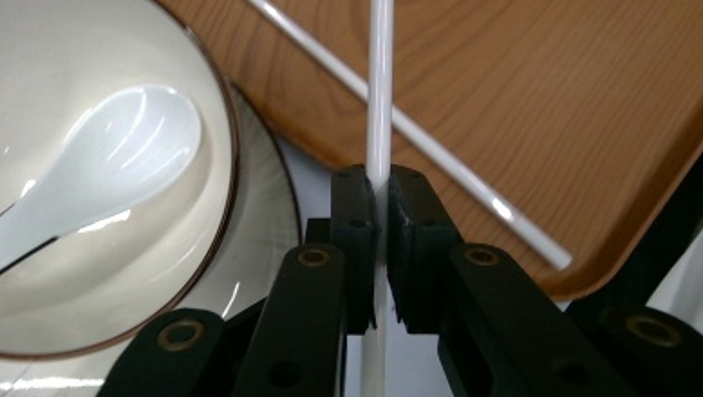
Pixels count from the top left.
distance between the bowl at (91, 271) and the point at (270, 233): 71 millimeters
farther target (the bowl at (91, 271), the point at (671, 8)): The point at (671, 8)
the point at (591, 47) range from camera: 177 millimeters
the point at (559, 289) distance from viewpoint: 175 millimeters
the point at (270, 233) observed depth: 169 millimeters
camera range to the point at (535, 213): 179 millimeters
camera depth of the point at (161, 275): 154 millimeters
